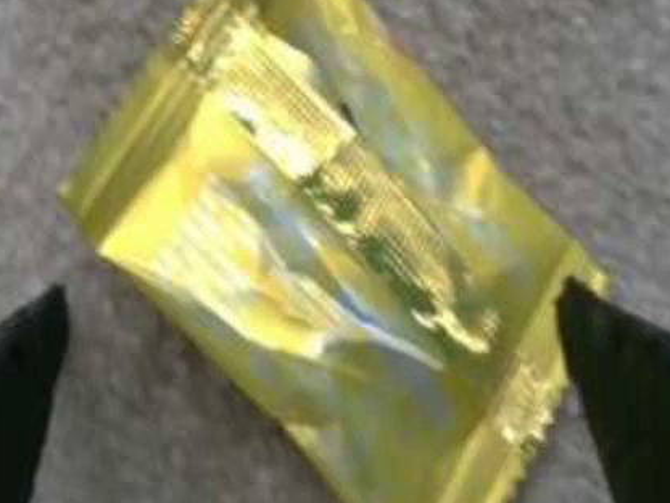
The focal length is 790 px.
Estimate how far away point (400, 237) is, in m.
0.122
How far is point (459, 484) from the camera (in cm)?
12.2
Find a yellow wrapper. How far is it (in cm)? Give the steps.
Location: (329, 292)
Edge pixels: (225, 369), (476, 138)
Span in the image = √((476 - 225)² + (369 - 138)²) = 341 px
Actual span ≈ 5.0 cm
Depth = focal length × actual span / span in the image = 790 × 5.0 / 341 = 11.6 cm
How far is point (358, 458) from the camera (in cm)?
11.9
